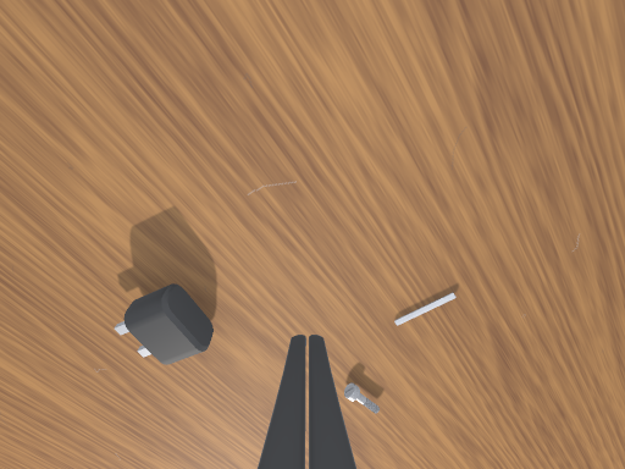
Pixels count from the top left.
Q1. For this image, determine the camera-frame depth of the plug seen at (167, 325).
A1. 20 centimeters, roughly.

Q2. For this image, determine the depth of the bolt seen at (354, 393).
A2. 25 centimeters, roughly.

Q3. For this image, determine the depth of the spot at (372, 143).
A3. 17 centimeters, roughly.

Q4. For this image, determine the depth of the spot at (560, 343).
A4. 24 centimeters, roughly.

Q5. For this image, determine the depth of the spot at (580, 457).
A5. 30 centimeters, roughly.

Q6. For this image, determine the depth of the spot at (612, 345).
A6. 24 centimeters, roughly.

